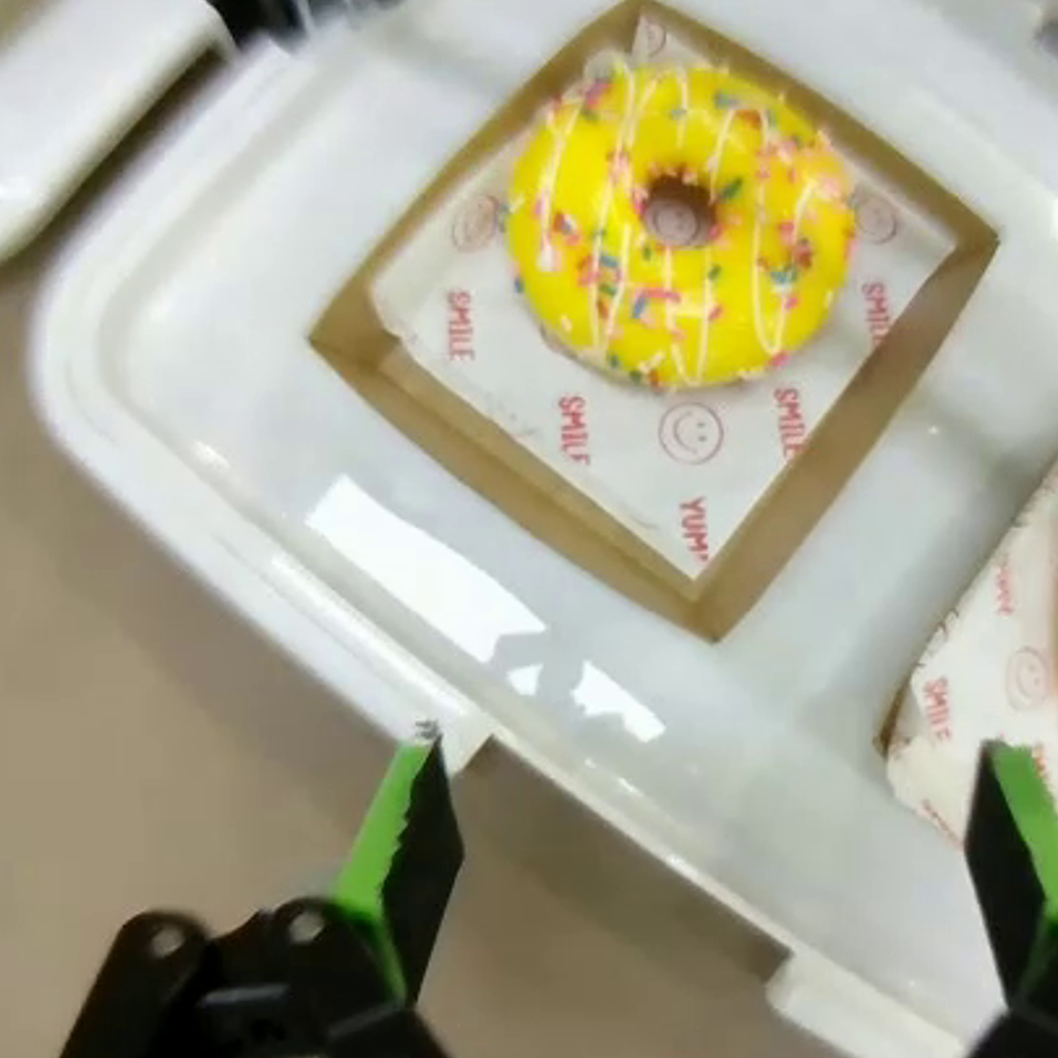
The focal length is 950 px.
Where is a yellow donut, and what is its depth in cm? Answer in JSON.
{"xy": [709, 309], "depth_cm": 23.3}
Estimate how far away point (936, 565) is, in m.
0.264
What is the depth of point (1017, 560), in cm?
25.4
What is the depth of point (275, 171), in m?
0.249
